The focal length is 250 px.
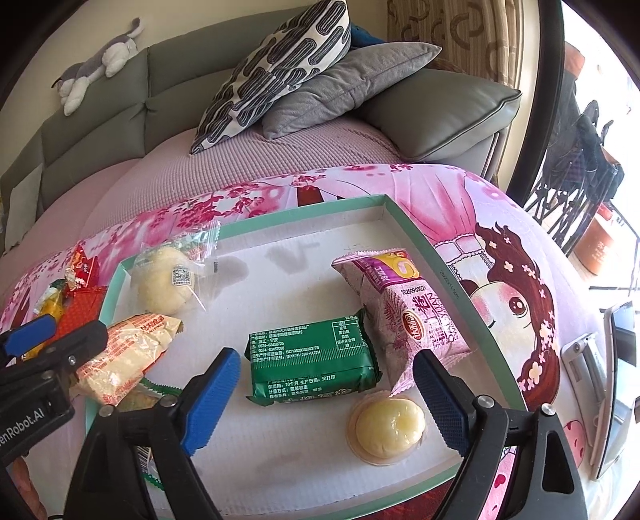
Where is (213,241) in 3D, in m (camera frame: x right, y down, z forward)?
(-0.098, -0.036, 0.200)

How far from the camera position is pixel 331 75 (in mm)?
350

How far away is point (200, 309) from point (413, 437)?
18.0cm

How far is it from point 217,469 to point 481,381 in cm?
18.2

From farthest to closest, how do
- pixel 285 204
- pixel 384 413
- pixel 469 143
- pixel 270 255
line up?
pixel 469 143 > pixel 285 204 > pixel 270 255 > pixel 384 413

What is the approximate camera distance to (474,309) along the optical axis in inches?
5.69

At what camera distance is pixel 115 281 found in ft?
0.588

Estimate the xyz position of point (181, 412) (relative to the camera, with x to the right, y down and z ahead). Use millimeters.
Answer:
(-47, 43, 63)

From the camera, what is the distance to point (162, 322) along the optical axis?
0.134 m

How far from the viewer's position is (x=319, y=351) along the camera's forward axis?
0.442 feet

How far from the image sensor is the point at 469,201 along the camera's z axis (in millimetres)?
271

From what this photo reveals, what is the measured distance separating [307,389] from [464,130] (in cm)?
45.4

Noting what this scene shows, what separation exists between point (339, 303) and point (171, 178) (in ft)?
1.298

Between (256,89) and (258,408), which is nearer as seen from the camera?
(258,408)

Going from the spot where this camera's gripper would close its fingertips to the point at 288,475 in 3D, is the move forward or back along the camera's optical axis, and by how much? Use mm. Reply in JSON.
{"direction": "back", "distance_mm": 18}

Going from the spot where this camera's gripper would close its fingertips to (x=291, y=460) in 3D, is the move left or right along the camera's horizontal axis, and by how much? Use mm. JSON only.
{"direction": "left", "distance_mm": 21}

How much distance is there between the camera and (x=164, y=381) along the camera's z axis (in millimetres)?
146

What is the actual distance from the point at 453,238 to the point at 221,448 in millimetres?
271

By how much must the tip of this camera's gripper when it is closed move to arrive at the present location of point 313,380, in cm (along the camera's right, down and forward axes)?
(-0.7, 1.6, -0.4)

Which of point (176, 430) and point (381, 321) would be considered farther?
point (381, 321)

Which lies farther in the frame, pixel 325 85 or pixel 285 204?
pixel 325 85

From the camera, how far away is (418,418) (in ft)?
0.326

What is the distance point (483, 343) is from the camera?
0.450ft

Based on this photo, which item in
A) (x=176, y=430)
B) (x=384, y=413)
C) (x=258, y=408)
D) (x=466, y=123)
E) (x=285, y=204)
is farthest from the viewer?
(x=466, y=123)

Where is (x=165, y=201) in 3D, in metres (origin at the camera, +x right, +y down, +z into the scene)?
(-0.264, -0.134, 0.329)

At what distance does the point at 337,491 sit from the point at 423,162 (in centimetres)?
44.6

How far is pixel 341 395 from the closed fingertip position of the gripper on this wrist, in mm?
38
